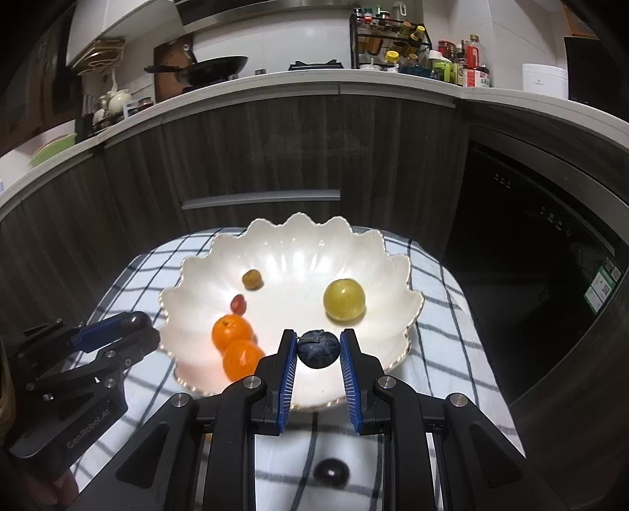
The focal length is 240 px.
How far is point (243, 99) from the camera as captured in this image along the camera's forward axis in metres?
0.557

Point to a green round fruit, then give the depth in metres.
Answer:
(344, 298), 0.256 metres

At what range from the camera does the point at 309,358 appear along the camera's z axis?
11.3 cm

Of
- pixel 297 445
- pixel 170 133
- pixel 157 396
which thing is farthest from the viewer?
pixel 170 133

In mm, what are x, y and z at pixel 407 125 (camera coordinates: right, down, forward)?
(268, -432, 589)

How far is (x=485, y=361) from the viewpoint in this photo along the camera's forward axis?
21.3 centimetres

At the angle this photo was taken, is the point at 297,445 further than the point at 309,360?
Yes

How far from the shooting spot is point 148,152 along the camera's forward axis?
643mm

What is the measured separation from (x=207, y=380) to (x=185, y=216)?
81.3 cm

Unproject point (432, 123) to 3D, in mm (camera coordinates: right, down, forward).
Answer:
(346, -445, 574)

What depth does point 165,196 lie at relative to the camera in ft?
2.505

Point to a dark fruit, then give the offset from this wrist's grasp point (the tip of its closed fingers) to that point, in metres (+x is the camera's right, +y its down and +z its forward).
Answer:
[330, 472], offset (0.009, 0.117, 0.009)

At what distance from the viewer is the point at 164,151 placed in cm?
64.9

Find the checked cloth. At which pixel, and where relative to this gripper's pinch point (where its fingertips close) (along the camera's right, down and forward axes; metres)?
(451, 314), offset (0.169, 0.019, 0.141)

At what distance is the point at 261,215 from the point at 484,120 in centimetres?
78.0

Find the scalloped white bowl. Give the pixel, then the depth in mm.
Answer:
(409, 302), 227 mm

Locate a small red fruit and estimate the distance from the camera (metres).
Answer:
(238, 304), 0.288 metres

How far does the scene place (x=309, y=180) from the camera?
0.732m

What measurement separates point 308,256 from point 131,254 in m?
1.046

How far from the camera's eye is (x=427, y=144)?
619 millimetres

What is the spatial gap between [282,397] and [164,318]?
304mm

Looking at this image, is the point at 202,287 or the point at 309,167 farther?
the point at 309,167
